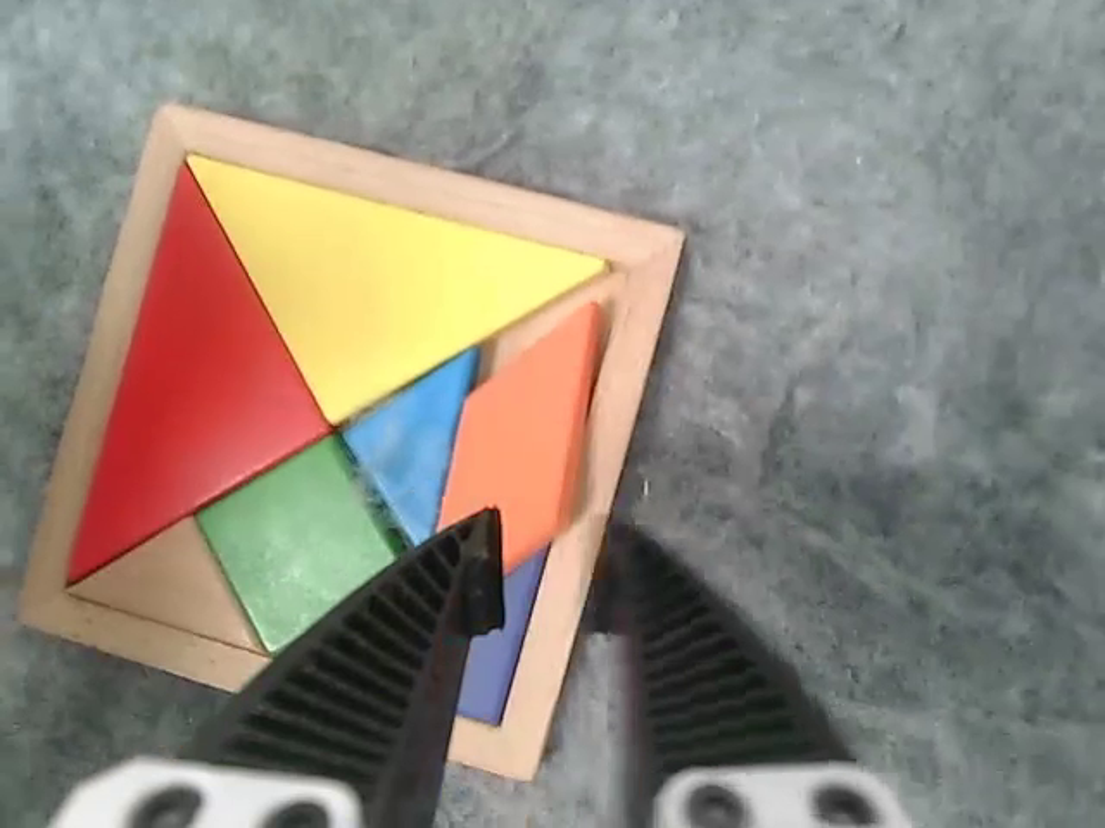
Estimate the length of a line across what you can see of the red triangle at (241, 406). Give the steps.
Real size ≈ 5.0 cm
Edges: (121, 371), (329, 432)
Apparent size = √((329 − 121)² + (432 − 371)²) = 217 px
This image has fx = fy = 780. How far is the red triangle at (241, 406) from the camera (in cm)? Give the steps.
Depth = focal length × real size / apparent size = 780 × 5.0 / 217 = 18.0 cm
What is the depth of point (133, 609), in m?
0.173
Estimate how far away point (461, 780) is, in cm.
17.6
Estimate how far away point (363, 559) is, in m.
0.167
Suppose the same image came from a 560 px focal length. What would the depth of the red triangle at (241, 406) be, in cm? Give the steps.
Depth = focal length × real size / apparent size = 560 × 5.0 / 217 = 12.9 cm
